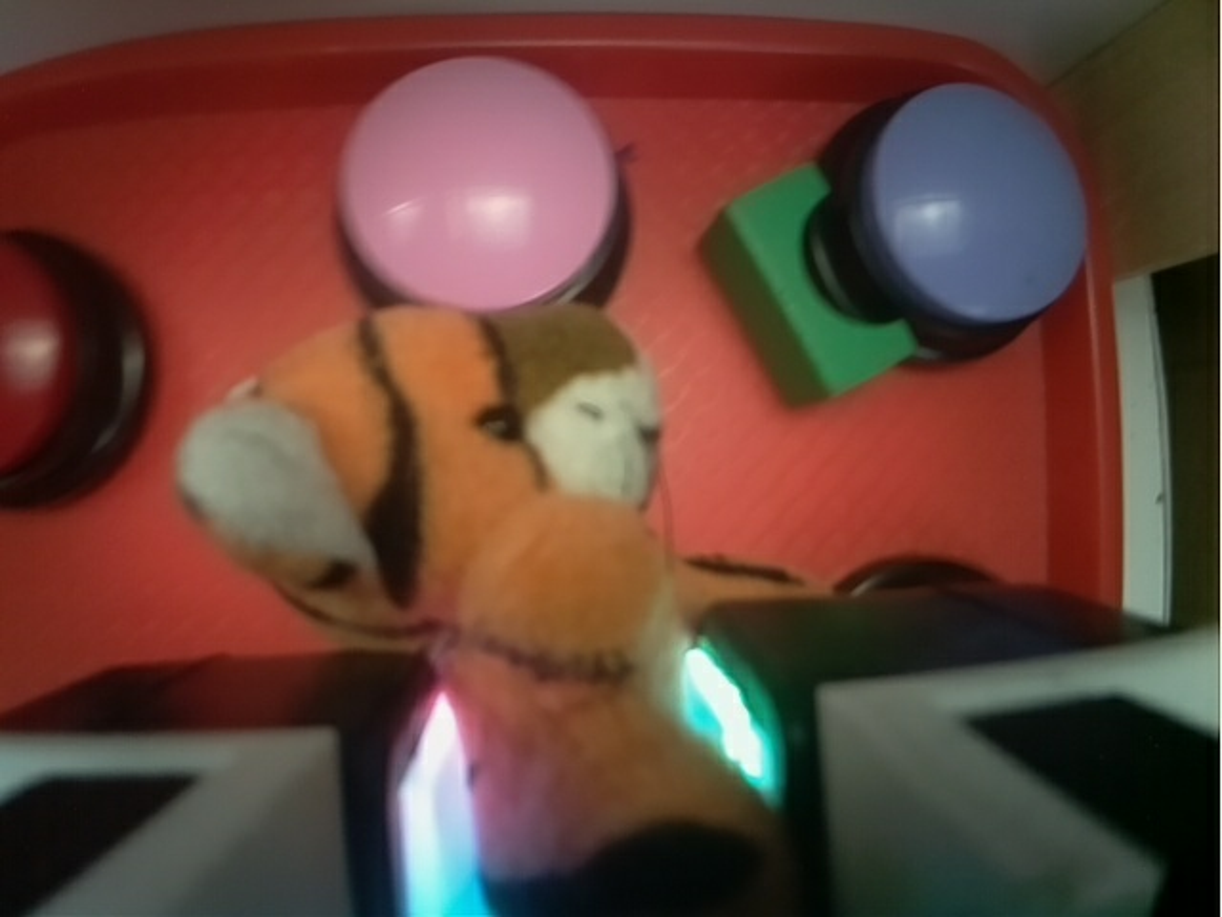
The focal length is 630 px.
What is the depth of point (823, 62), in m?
0.188
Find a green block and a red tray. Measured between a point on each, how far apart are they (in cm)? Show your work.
Green block: at (821, 352), depth ≈ 17.1 cm
Red tray: at (180, 153), depth ≈ 18.8 cm
Gap in the image plane ≈ 20.4 cm
Depth gap = 18.8 - 17.1 = 1.7 cm
Distance = √(gap in the image plane² + depth gap²) = √(20.4² + 1.7²) = 20.5 cm
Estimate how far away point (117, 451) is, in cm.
18.4
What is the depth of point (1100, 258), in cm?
19.4
